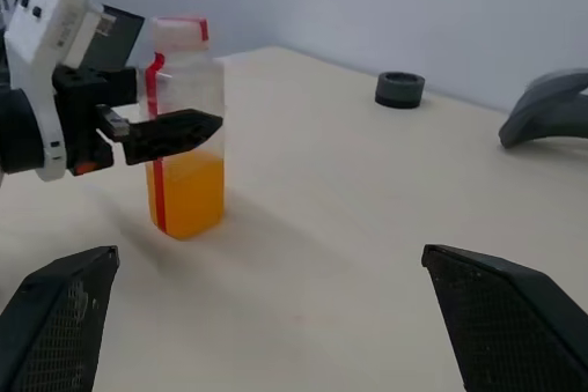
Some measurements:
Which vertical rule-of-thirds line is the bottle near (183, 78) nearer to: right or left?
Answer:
left
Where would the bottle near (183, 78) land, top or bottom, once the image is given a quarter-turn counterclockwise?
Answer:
bottom
